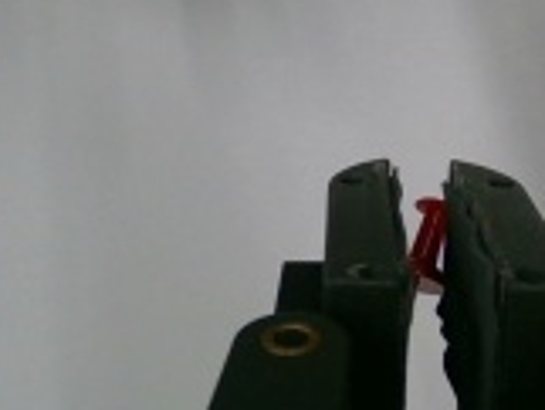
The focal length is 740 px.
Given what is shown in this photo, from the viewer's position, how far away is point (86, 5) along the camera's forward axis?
0.318m

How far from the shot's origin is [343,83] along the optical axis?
0.274m

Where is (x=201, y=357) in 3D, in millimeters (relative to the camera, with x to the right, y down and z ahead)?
(-24, 52, 259)

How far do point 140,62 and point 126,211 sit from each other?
0.063 meters

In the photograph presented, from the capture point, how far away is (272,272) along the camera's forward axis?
26.0 cm

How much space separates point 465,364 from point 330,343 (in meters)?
0.024

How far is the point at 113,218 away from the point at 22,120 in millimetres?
62

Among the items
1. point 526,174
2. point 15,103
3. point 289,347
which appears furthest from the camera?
point 15,103

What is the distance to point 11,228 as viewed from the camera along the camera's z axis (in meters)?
0.294

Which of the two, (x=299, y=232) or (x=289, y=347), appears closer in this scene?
(x=289, y=347)

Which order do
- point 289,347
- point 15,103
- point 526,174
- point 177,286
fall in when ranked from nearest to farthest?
point 289,347 → point 526,174 → point 177,286 → point 15,103

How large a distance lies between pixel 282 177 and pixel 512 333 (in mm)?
199

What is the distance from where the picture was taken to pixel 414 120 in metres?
0.261

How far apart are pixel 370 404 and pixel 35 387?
22.0 centimetres

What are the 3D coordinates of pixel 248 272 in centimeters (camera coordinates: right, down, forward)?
(-0.8, 2.3, 26.3)

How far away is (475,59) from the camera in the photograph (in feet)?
0.858

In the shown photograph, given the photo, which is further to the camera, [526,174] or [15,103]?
[15,103]

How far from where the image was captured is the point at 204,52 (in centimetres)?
29.5

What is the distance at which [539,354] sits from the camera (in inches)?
2.88

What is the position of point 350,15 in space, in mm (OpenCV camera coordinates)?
(31, -74, 282)

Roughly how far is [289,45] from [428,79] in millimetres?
57

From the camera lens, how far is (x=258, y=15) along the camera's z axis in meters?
0.294
